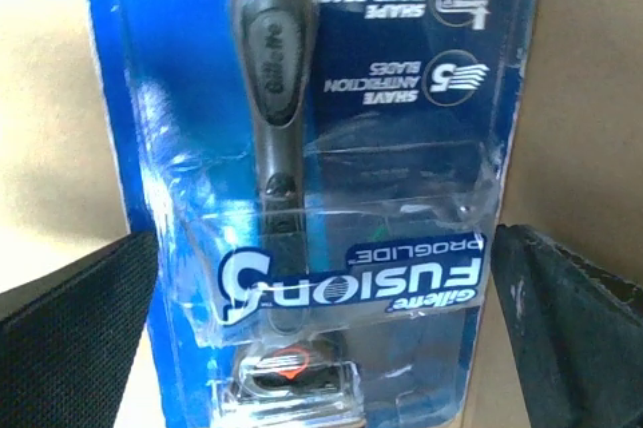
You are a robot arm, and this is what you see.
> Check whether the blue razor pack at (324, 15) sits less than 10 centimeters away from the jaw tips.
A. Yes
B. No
A. Yes
